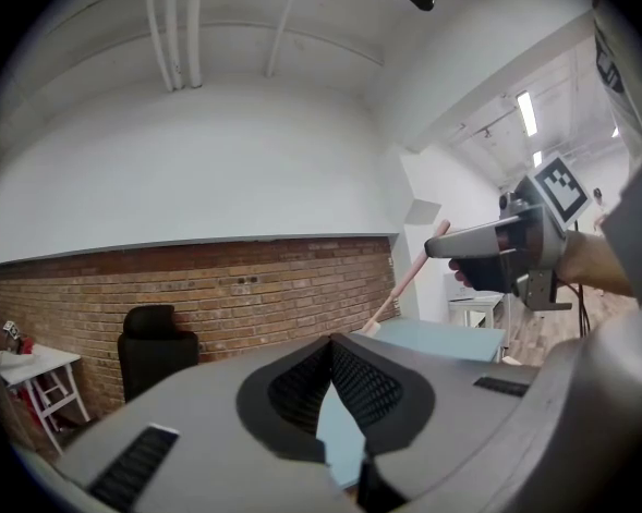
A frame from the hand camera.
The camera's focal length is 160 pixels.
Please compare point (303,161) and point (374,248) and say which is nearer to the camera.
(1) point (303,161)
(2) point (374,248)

(1) point (303,161)

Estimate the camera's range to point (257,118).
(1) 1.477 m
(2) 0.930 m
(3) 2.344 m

(2) 0.930 m

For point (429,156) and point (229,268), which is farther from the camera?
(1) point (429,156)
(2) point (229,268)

(1) point (429,156)

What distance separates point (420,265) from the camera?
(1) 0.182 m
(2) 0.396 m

(1) 0.182 m

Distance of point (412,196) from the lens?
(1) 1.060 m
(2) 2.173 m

(1) 1.060 m

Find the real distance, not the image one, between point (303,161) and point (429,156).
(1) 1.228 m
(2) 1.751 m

(2) 1.751 m

